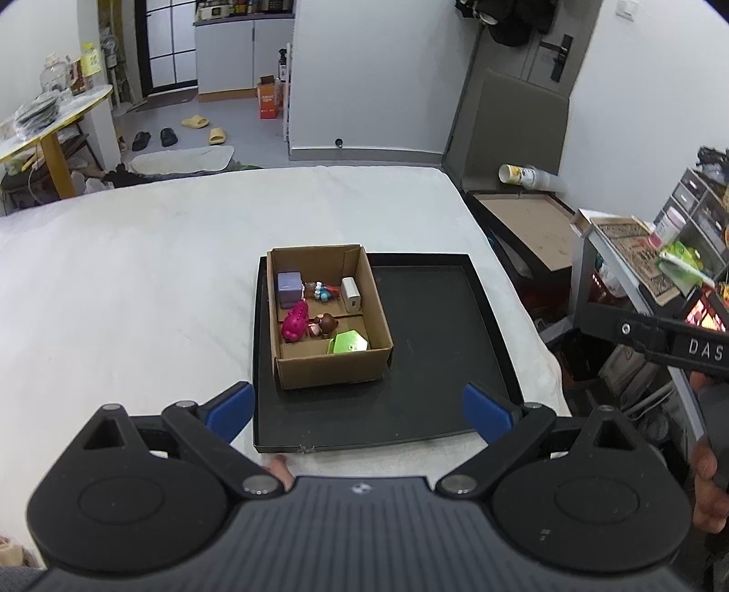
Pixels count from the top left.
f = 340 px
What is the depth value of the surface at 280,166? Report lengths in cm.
169.0 cm
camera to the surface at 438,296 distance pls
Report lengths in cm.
62.9 cm
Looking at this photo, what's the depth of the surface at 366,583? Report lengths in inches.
1.5 in
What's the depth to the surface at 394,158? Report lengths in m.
1.841 m
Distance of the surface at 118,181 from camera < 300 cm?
Yes
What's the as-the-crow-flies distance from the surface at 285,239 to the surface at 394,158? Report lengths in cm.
140.8 cm
